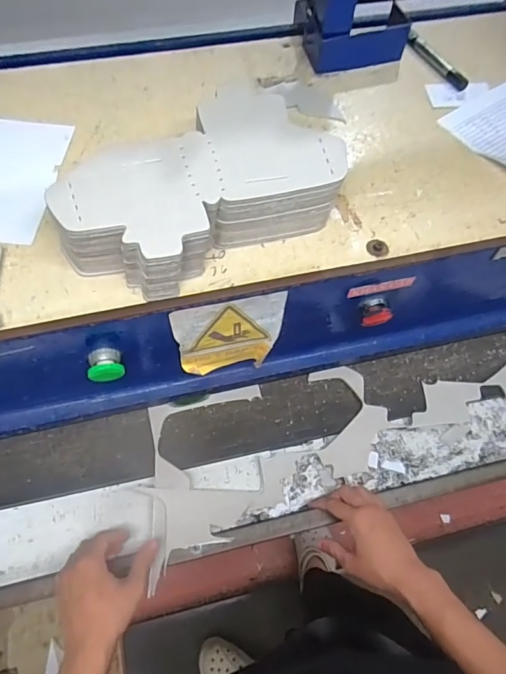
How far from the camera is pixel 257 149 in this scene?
1.512 feet

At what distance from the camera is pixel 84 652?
44.1 cm

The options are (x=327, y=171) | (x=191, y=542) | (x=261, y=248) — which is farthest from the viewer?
(x=191, y=542)

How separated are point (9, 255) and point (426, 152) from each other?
518mm

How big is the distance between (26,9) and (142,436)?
1358 millimetres

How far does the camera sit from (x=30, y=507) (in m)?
0.628

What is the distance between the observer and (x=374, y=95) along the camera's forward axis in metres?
0.624

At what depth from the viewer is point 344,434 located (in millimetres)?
665

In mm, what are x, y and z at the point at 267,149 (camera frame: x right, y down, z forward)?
(15, -193, 461)

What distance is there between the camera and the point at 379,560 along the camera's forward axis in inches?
20.52

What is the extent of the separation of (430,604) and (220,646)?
0.978 m

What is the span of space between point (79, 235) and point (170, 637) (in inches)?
52.10

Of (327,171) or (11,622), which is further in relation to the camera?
(11,622)

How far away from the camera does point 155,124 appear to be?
585 millimetres

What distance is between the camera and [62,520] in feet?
2.045

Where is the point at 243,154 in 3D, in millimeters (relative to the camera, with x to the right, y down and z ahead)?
(-10, -186, 457)

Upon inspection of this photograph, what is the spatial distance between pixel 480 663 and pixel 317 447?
30.4cm

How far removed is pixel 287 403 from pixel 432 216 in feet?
1.063

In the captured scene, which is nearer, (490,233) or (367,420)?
(490,233)

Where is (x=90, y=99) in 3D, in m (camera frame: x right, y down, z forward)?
(-0.218, -0.319, 0.602)

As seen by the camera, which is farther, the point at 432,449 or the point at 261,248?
the point at 432,449

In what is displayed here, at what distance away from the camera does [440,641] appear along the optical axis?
1.499 feet

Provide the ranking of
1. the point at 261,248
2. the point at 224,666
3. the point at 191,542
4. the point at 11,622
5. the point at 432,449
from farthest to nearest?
the point at 11,622 > the point at 224,666 > the point at 432,449 > the point at 191,542 > the point at 261,248
